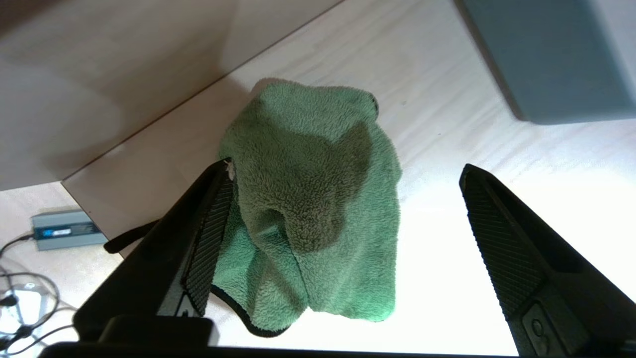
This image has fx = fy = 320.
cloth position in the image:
(x=308, y=199)
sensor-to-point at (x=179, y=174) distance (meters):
0.229
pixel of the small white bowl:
no small white bowl in view
